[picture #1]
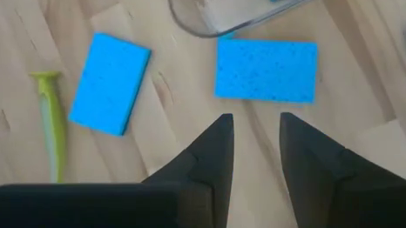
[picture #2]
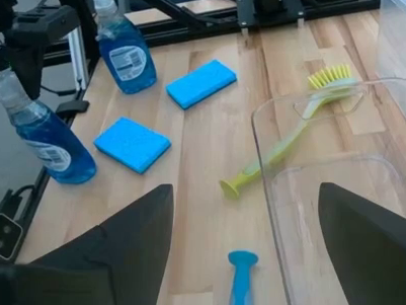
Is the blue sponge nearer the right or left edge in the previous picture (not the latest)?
left
